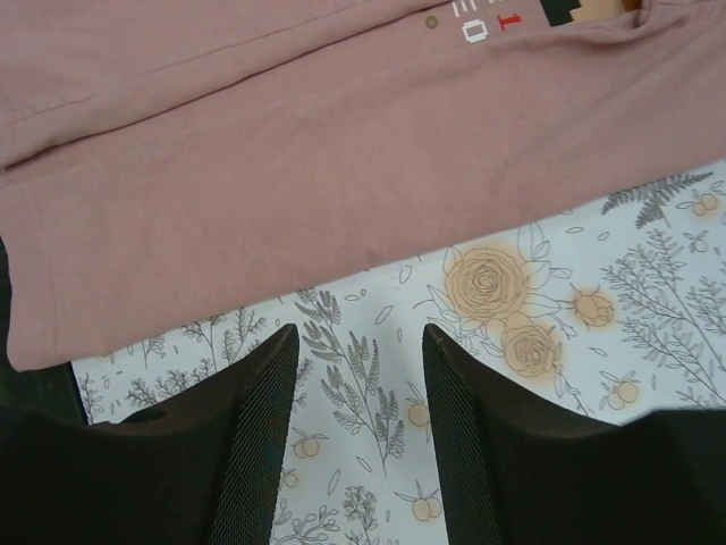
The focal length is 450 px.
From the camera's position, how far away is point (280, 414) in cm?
11.6

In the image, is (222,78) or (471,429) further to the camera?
(222,78)

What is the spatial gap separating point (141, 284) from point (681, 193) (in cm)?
29.9

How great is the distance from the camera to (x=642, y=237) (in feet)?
0.763

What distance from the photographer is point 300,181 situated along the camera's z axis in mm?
251

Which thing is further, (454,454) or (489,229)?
(489,229)

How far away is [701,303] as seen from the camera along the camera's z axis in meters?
0.226

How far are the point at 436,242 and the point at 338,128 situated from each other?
0.084 m

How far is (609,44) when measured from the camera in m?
0.241

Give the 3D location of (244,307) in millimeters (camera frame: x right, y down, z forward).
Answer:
(-66, 16, 248)

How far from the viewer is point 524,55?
245mm

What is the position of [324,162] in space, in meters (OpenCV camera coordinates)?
(-0.022, -0.064, 0.250)

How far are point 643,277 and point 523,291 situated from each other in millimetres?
62

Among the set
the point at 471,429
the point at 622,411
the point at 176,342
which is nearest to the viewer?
the point at 471,429

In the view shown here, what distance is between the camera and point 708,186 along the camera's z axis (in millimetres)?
232

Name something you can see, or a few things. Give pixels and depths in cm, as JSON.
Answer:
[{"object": "flowered tabletop", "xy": [545, 340], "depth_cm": 23.1}, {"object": "dusty-pink t-shirt", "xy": [284, 148], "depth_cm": 25.3}]

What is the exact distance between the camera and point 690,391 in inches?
8.73

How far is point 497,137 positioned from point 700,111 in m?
0.107
